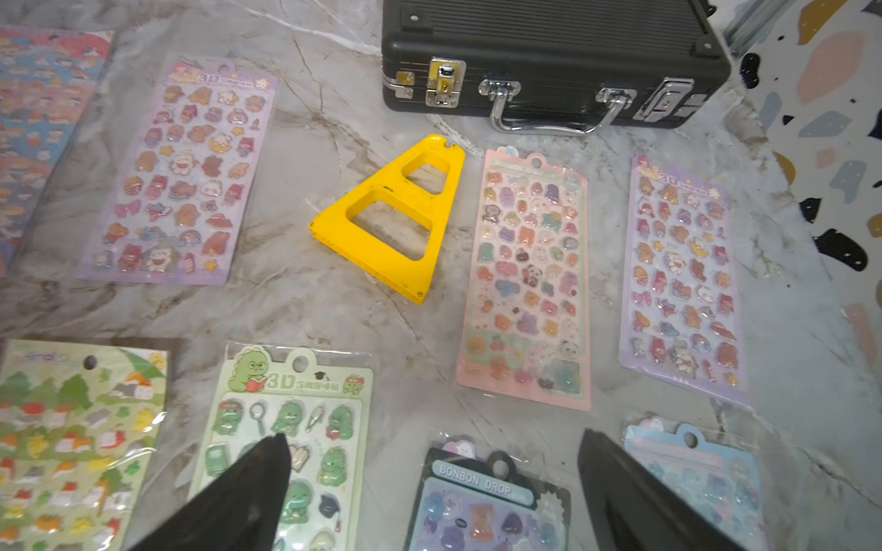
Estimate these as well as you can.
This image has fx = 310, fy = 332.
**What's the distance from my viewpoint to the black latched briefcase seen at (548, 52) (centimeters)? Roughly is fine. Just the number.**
24

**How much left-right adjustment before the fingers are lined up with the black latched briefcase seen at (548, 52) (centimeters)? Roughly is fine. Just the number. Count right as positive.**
9

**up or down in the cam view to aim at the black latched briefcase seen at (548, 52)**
up

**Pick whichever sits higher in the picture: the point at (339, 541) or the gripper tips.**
the gripper tips

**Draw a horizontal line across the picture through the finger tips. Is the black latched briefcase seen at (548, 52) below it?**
no

